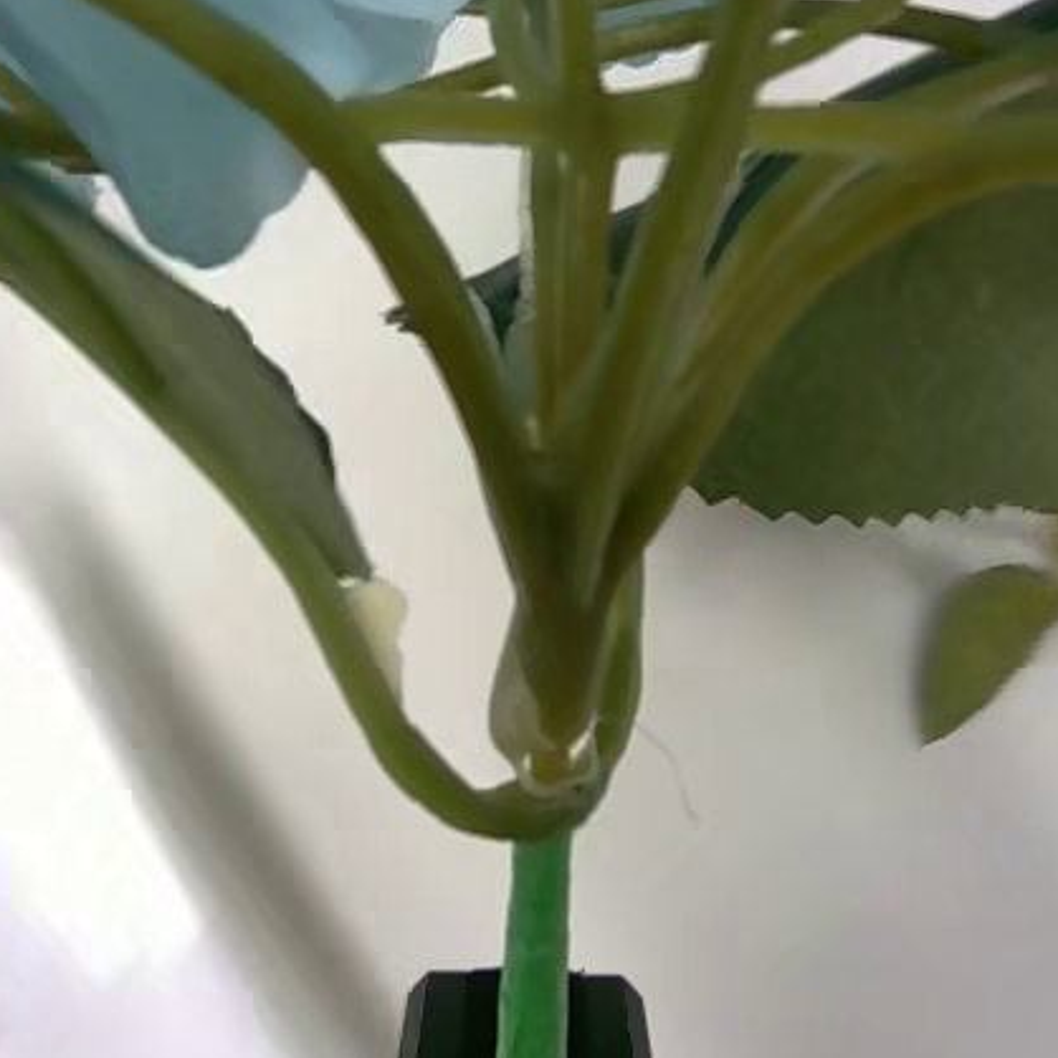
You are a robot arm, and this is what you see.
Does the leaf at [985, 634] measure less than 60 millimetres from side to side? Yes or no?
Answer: Yes.
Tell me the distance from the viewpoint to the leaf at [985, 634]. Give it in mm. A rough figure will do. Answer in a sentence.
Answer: It's roughly 290 millimetres from the lens.
